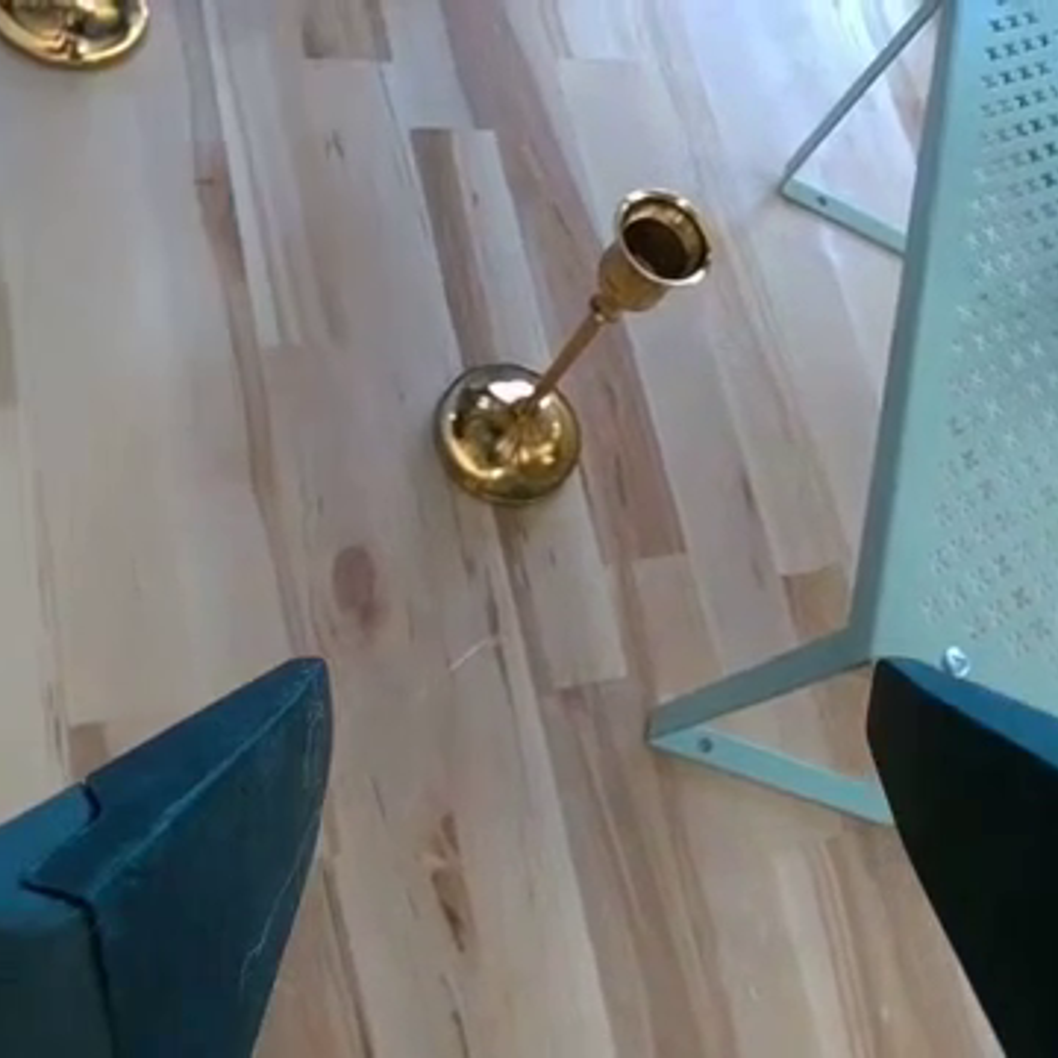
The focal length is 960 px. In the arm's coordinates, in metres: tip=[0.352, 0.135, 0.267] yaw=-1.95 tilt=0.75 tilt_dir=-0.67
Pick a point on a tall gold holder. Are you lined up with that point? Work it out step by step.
Tall gold holder: pixel (506, 436)
Where the gripper would land if lowered vertically: (371, 820)
Offset right in the picture ≈ 0.047 m
Offset up in the picture ≈ 0.160 m
Picture right, in the arm's axes = (cos(yaw), sin(yaw)) = (cos(-1.95), sin(-1.95)) = (-0.370, -0.929)
Picture up, in the arm's axes = (-sin(yaw), cos(yaw)) = (0.929, -0.370)
Move = offset right × picture right + offset up × picture up = 0.047 × (-0.370, -0.929) + 0.160 × (0.929, -0.370) = (0.131, -0.103) m
Target = tip + move = (0.352, 0.135) + (0.131, -0.103) = (0.483, 0.032) m
Distance to move = √(0.131² + (-0.103)²) = 0.167 m
Lined up (within 0.02 m)? 0.167 ≥ 0.02, so no
